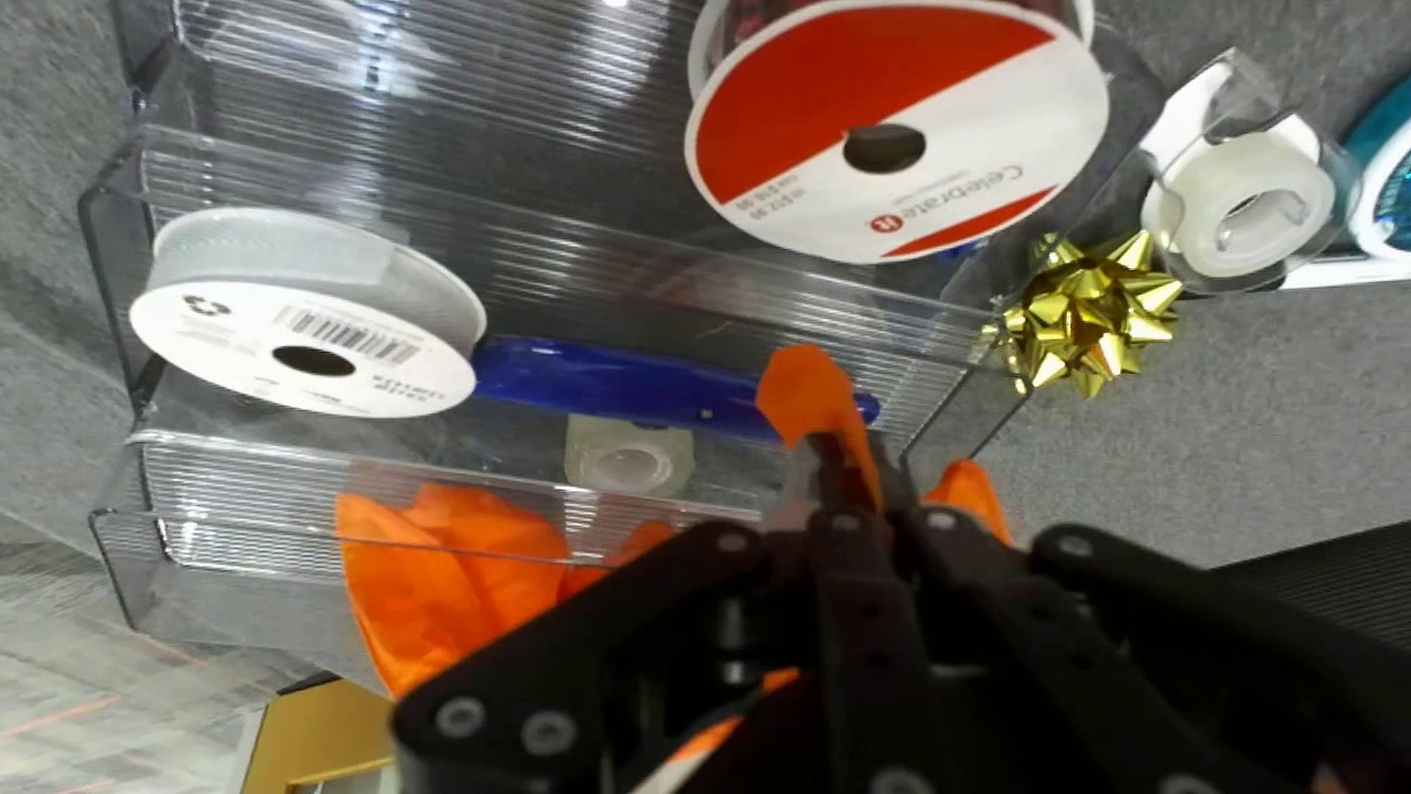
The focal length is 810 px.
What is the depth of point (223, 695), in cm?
203.6
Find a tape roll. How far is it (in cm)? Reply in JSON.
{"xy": [291, 307], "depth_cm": 18.0}
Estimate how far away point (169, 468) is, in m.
0.230
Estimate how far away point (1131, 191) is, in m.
0.268
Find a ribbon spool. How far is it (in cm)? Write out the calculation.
Pixel: (840, 167)
Edges: (687, 131), (1103, 131)
Apparent size = 1103 - 687 = 416 px
Actual size ≈ 9.8 cm
Distance from the camera = focal length * actual size / apparent size = 810 * 9.8 / 416 = 19.1 cm
